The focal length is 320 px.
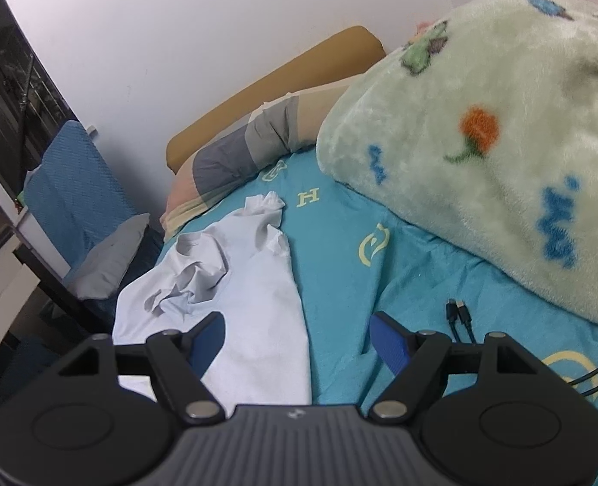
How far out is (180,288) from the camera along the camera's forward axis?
1.465 ft

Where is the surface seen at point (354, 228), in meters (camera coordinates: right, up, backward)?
(0.076, 0.020, -0.433)

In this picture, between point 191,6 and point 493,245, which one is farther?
point 191,6

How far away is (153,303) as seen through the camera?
49.9 centimetres

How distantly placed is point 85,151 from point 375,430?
1294 mm

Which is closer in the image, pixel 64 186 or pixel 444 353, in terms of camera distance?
pixel 444 353

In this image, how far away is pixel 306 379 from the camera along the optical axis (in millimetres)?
270

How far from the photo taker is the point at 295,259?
1.452 ft

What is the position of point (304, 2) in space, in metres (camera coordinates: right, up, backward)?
(0.021, 0.821, -0.871)

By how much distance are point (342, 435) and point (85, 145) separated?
128.3cm

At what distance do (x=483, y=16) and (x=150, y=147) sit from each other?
1.260 meters

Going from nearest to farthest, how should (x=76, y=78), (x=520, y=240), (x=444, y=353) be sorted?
(x=444, y=353) → (x=520, y=240) → (x=76, y=78)

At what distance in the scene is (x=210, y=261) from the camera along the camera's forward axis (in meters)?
0.479

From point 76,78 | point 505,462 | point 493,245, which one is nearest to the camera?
point 505,462

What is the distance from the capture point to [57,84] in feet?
3.218

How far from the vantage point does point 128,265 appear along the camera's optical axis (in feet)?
3.039

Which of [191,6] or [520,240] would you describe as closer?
[520,240]

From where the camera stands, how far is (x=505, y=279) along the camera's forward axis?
0.258 m

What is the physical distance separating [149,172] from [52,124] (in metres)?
0.670

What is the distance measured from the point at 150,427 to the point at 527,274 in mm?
268

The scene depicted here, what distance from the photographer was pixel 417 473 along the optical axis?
0.040 m

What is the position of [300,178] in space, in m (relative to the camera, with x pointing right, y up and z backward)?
(0.003, 0.128, -0.632)

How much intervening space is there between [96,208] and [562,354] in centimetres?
140.3
